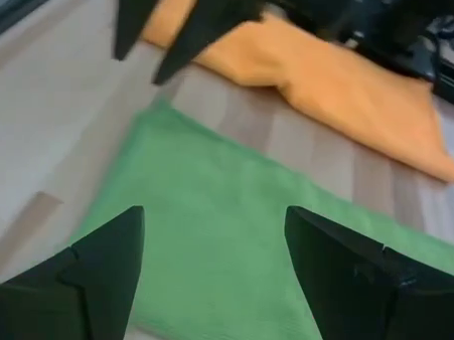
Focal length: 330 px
Projected onto the approach axis, the distance from the fingertips to the green cloth at (212, 229) comes to 0.094 metres.
In the tool frame, the up-or-down offset from the tool line to the green cloth at (212, 229) is 0.066 metres down.
